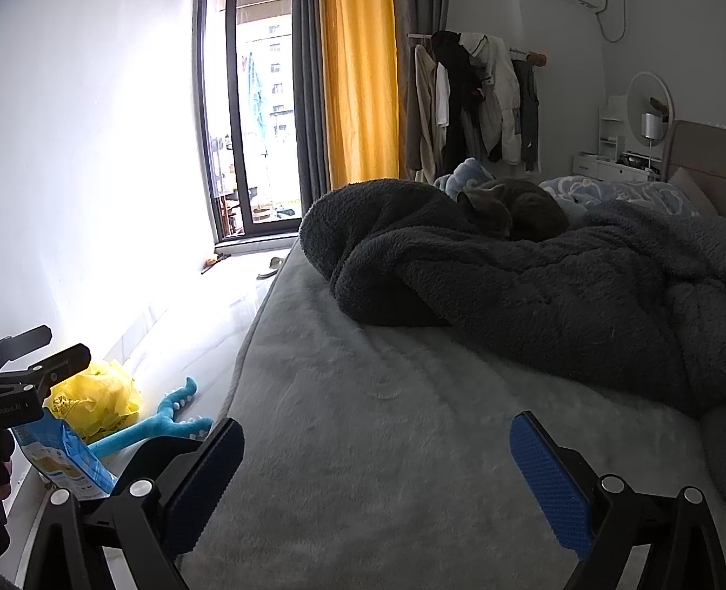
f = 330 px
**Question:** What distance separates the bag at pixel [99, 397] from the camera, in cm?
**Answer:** ~74.6 cm.

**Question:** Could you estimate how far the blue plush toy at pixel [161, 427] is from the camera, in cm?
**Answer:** ~76.6 cm.

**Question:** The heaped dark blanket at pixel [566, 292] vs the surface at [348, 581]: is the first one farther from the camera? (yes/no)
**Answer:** Yes.

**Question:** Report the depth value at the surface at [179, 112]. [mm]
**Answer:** ~1669 mm.

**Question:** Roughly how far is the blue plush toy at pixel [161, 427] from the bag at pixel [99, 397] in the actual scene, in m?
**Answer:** ~0.248 m.

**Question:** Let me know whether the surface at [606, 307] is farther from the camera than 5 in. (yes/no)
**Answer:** Yes.

